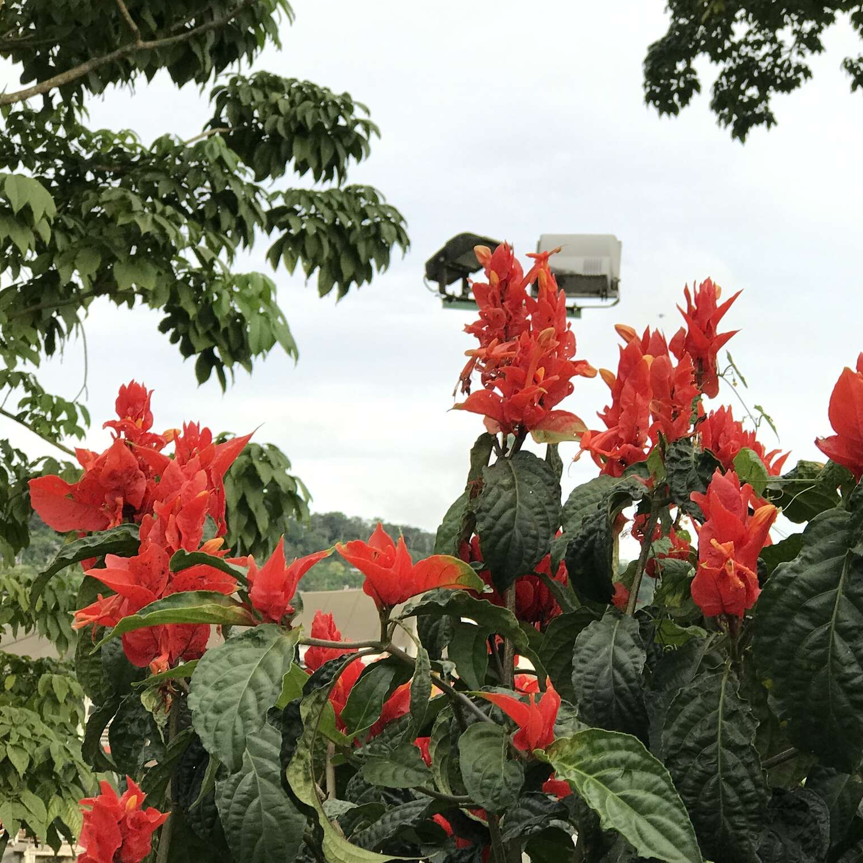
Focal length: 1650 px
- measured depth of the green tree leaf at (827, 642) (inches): 42.7
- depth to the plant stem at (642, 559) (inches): 49.7
